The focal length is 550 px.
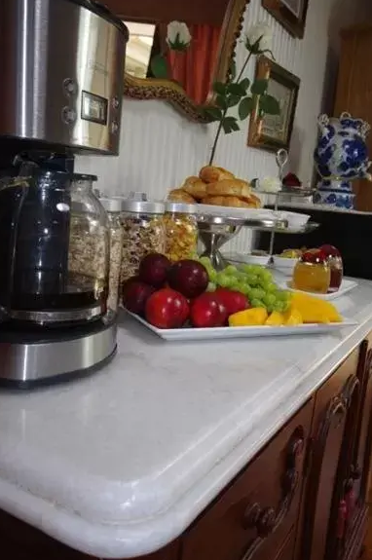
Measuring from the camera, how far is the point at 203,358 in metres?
0.76

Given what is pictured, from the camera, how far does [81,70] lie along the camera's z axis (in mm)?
609

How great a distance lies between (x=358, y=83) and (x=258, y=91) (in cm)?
116

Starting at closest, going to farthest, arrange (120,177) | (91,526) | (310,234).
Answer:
(91,526) < (120,177) < (310,234)

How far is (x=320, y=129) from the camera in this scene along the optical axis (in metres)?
2.36

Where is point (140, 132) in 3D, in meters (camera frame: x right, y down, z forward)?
(-0.11, -0.36, 1.33)

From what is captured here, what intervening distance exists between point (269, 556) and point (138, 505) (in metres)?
0.45

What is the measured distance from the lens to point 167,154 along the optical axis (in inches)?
57.4

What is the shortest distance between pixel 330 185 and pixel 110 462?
2088 millimetres

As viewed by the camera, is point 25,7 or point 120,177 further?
point 120,177

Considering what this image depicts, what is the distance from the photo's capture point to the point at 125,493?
425mm

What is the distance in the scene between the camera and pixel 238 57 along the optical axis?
1.71 m

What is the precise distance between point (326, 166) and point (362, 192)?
340mm

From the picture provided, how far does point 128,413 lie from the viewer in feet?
1.82

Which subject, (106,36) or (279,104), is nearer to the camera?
(106,36)

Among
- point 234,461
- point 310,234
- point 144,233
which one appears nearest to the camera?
point 234,461

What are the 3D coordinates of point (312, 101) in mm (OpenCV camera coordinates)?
(587, -830, 2553)

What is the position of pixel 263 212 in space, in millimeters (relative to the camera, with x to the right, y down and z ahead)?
(181, -157, 1282)

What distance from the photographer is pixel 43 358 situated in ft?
1.89

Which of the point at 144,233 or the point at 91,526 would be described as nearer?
the point at 91,526

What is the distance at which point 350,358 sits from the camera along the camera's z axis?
1061mm

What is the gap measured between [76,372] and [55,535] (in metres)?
0.21

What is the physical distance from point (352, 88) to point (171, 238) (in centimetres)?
186
